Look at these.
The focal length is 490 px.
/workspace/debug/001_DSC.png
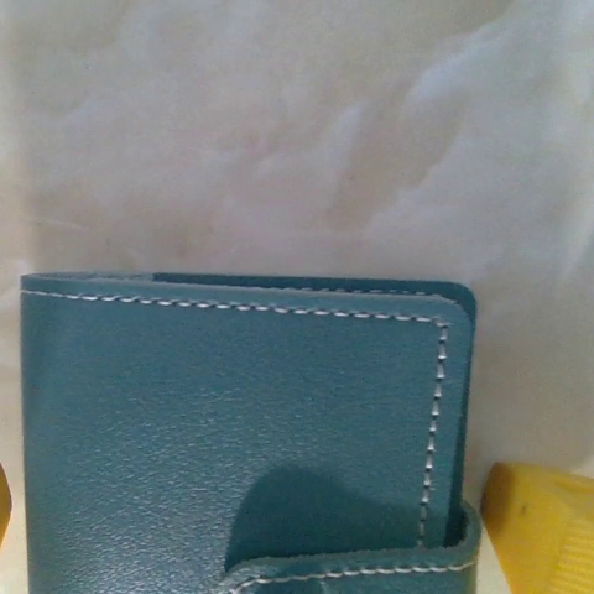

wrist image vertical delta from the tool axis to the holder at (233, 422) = Up: 0.9 inches.
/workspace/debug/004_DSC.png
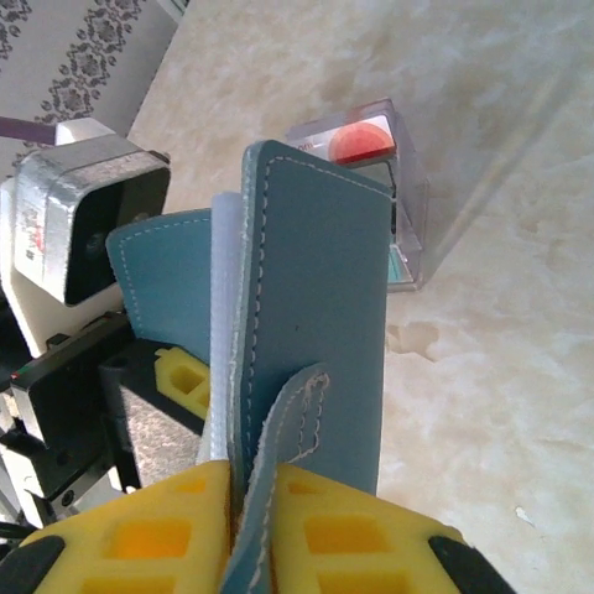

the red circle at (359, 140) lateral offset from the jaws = Right: 3.3 inches.
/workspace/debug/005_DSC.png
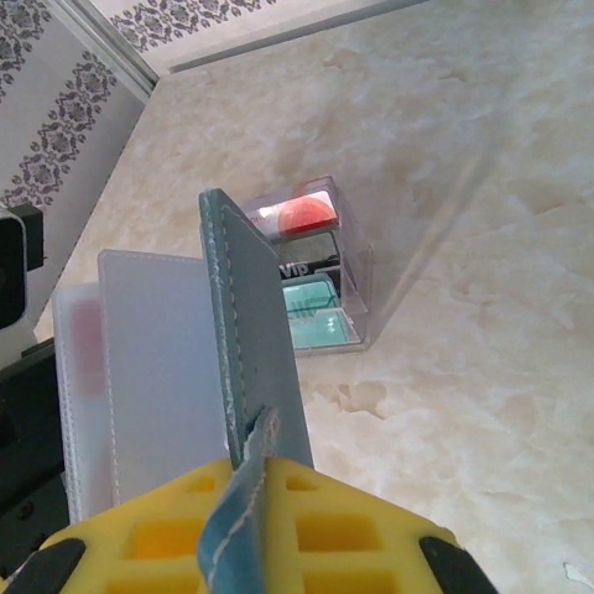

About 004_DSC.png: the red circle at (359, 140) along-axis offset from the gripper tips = 12.0 inches.
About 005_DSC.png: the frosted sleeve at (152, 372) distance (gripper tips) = 1.8 inches.
